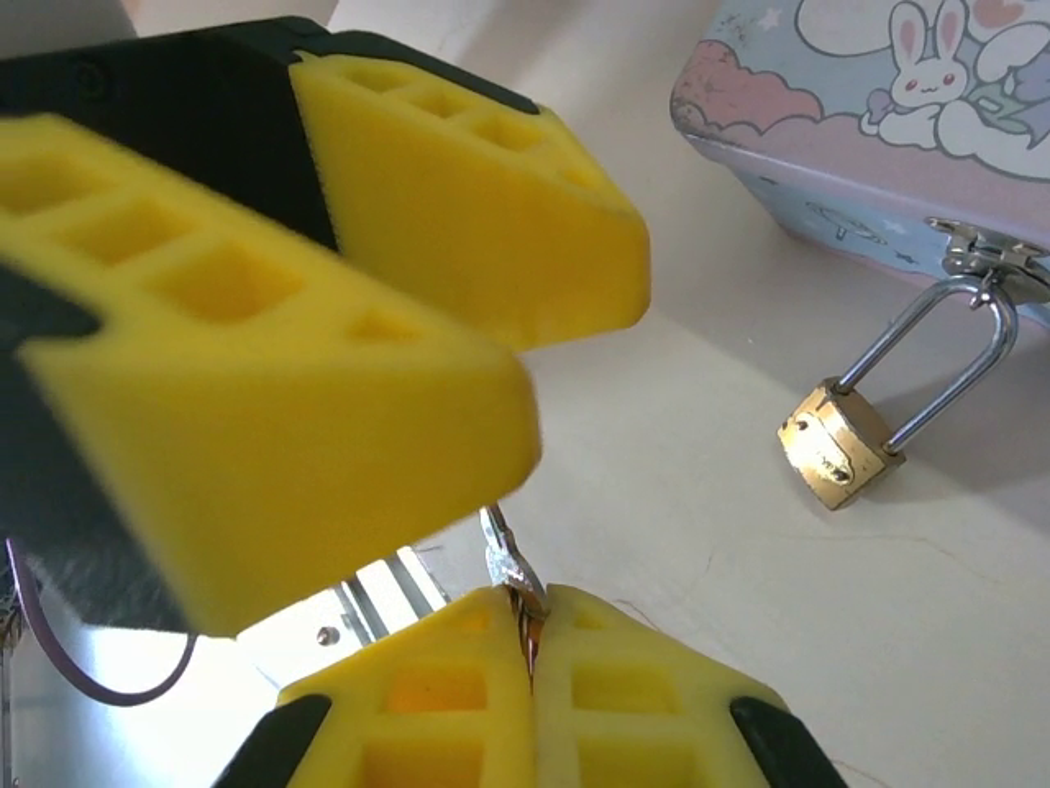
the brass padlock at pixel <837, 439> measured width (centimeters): 2.4
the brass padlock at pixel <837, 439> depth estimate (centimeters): 17.9
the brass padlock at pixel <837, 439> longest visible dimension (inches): 2.8
